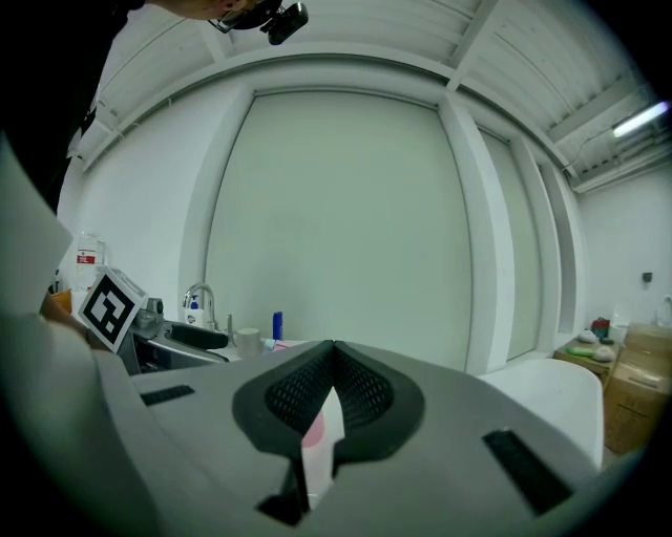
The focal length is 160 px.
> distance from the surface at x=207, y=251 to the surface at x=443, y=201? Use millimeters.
approx 1393mm
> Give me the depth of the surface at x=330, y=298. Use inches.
28.8in, roughly.
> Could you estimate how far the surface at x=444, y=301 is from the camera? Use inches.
29.9in or so.
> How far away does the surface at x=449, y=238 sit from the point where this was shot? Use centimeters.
The surface at x=449, y=238 sits about 79.7cm away.
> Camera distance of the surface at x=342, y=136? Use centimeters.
Close to 82.7cm.
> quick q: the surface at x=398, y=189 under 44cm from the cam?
nope
